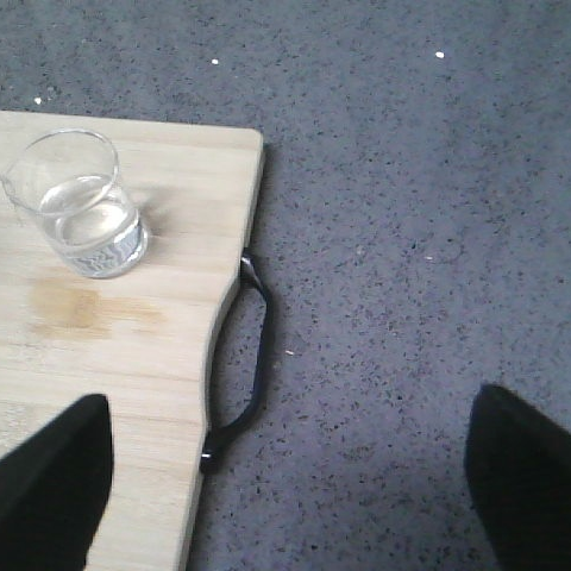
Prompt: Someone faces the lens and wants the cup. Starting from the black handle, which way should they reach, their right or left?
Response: right

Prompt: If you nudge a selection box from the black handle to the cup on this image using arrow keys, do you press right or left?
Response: left

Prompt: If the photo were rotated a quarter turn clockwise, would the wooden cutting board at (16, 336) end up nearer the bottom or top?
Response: top

